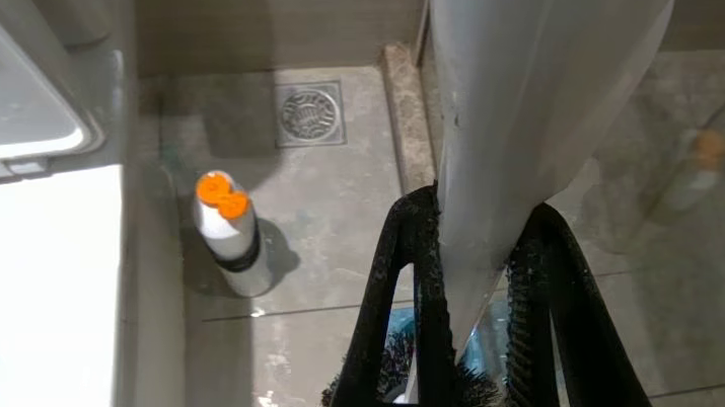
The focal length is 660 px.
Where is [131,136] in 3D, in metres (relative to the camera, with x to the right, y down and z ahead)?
(-0.172, -0.050, 0.505)

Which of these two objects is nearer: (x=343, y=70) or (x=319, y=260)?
(x=319, y=260)

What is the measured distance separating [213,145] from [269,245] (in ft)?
0.566

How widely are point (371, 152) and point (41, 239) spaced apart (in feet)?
1.830

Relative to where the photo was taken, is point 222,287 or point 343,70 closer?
point 222,287

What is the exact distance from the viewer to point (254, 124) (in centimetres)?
97.0

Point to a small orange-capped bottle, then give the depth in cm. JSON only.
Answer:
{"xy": [227, 228], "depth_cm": 65.7}

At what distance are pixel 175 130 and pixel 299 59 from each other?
20.5cm

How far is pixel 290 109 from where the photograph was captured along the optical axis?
3.218 ft

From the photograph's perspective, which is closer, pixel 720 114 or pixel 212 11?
pixel 212 11

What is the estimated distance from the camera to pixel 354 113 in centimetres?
98.2

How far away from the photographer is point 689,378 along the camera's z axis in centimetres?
83.2

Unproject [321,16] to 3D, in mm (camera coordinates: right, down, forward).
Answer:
(-52, -248, 891)

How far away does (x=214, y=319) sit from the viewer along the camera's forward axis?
2.820 ft

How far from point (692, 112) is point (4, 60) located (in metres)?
0.934

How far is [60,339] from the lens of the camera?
442 millimetres

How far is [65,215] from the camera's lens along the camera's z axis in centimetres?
46.9

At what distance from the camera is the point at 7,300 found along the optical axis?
44.8 centimetres
